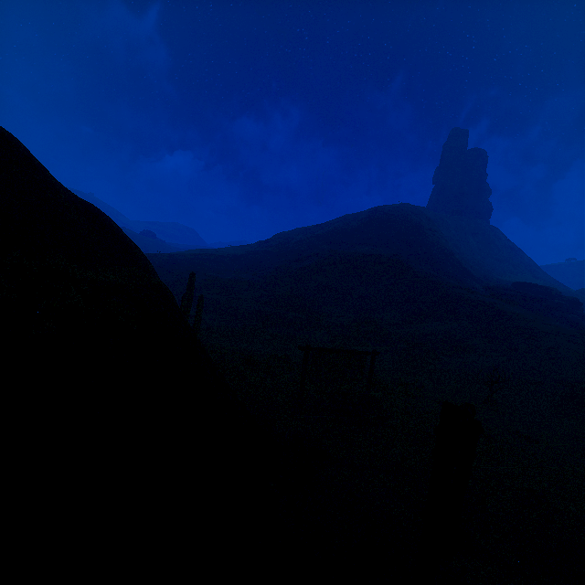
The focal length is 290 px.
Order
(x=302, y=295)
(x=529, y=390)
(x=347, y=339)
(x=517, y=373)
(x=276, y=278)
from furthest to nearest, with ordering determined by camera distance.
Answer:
(x=276, y=278) > (x=302, y=295) > (x=347, y=339) > (x=517, y=373) > (x=529, y=390)

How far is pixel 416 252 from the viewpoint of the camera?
44.2m

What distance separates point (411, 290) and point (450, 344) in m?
9.76

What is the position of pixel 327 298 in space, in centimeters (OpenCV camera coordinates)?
(390, 66, 3241)

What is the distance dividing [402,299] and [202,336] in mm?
21816

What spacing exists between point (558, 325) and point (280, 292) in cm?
2629

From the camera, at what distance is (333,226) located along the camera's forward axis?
54.8 metres

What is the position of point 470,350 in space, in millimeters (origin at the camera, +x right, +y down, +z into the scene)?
(14151, 4620, 23281)

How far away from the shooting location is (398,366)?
19.9 meters

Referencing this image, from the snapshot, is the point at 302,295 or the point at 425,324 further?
the point at 302,295

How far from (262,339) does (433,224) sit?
45398 millimetres

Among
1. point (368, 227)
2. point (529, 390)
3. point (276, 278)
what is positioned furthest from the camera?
point (368, 227)

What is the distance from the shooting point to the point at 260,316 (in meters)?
28.1

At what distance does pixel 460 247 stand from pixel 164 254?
57.4 m

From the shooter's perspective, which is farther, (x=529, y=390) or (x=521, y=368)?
(x=521, y=368)

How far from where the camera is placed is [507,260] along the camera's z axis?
7075 cm

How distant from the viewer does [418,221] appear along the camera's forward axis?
5150 centimetres

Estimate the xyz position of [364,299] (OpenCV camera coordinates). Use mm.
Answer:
(8210, 784, 33469)

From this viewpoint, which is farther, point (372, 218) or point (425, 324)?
point (372, 218)

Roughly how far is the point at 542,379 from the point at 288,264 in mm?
29345

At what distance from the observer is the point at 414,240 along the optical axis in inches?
1812

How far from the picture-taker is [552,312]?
113 ft

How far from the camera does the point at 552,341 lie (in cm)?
2325
